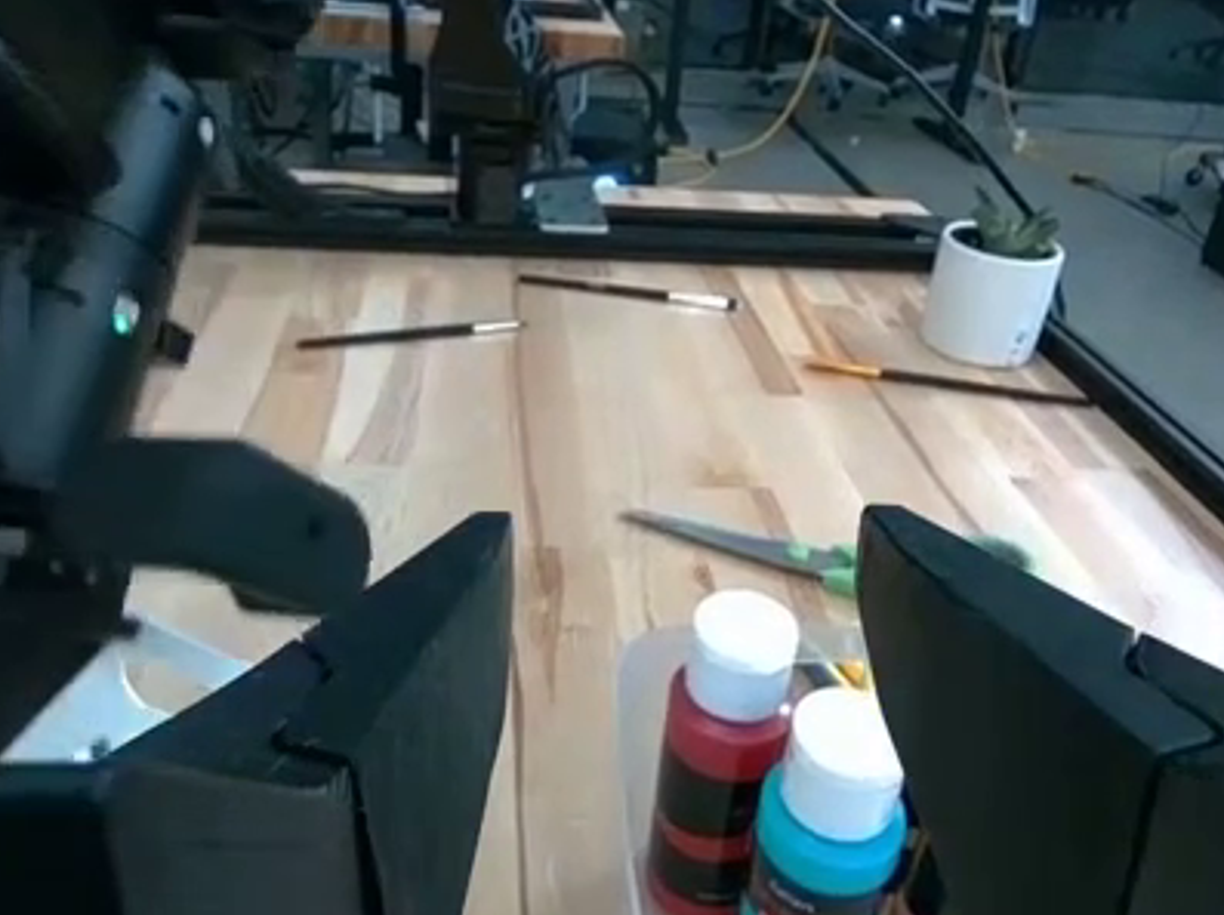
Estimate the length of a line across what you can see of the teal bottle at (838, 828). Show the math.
Physical span ≈ 3.4 cm
Edges: (760, 814), (905, 840)
Apparent span = √((905 − 760)² + (840 − 814)²) = 147 px
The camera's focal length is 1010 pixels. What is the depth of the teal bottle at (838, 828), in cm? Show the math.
Distance from the camera = focal length × physical span ÷ apparent span = 1010 × 3.4 ÷ 147 = 23.4 cm
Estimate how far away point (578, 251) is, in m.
0.74
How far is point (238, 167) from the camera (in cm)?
70.2
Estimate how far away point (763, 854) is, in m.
0.24
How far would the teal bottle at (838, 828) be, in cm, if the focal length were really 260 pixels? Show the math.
Distance from the camera = focal length × physical span ÷ apparent span = 260 × 3.4 ÷ 147 = 6.0 cm
